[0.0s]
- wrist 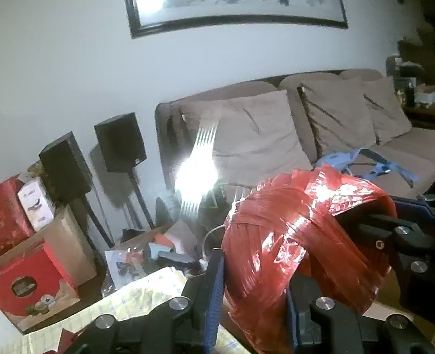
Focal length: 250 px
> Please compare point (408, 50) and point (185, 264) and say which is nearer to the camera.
Point (185, 264).
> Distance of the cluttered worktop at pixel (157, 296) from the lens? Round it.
0.44 meters.
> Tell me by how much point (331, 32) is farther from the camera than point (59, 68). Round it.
0.65 meters.
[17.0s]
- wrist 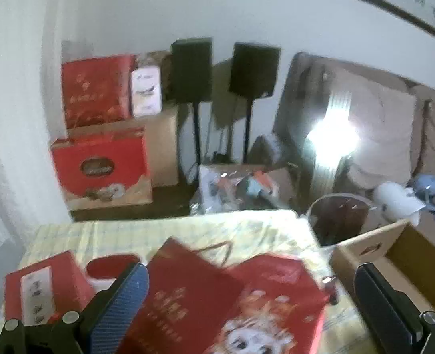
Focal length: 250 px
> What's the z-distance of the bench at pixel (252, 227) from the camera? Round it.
0.47 meters.
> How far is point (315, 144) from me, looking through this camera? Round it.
0.70 meters.
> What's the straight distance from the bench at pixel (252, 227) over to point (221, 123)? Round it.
0.86 meters.
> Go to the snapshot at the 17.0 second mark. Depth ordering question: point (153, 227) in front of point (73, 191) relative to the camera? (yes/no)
Yes.
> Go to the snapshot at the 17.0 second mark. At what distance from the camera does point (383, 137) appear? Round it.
0.91 meters.
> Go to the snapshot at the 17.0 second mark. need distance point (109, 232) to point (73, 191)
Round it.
0.41 meters.
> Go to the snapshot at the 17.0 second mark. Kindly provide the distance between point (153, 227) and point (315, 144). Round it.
0.53 meters.
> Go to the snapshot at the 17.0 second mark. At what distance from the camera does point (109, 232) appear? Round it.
0.45 meters.
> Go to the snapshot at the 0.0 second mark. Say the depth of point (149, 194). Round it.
1.29 meters.
